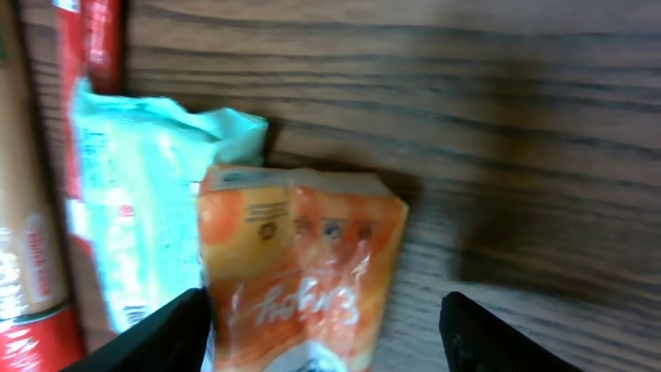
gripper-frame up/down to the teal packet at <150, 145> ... Up: 3.9 cm
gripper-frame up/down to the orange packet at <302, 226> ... Up: 2.6 cm
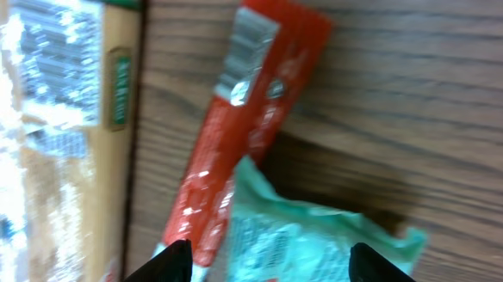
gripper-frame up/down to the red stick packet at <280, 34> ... Up: 6.8 cm
